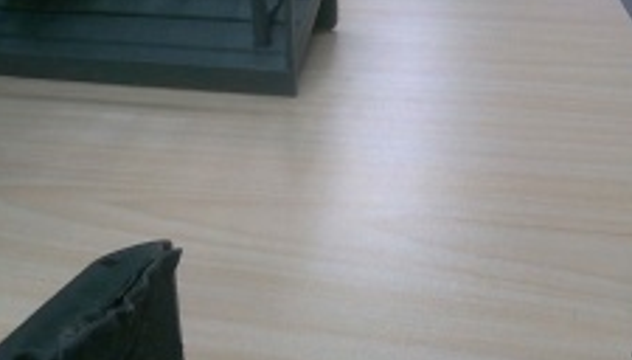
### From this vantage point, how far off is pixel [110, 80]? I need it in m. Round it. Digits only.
0.32

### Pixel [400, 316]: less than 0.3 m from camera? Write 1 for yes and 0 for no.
1

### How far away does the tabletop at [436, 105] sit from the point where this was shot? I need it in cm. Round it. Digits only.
28

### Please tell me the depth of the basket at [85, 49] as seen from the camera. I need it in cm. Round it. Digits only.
32

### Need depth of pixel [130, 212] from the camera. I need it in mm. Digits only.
222

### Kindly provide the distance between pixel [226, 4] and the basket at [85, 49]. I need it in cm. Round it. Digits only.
7

